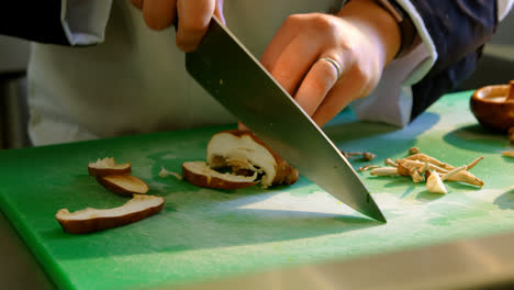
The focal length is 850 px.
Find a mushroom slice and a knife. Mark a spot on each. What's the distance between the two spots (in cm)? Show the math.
Mushroom slice: pixel (109, 215), depth ~ 57.9 cm
Knife: pixel (274, 115), depth ~ 62.2 cm
Difference across the image ~ 13.2 cm
Depth difference = 62.2 - 57.9 = 4.3 cm
Straight-line distance = sqrt(difference across the image**2 + depth difference**2) = sqrt(13.2**2 + 4.3**2) = 13.9 cm
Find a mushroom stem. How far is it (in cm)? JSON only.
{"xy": [429, 160], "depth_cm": 68.7}
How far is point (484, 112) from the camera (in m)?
0.773
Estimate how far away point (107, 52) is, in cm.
82.6
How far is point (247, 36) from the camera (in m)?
0.822
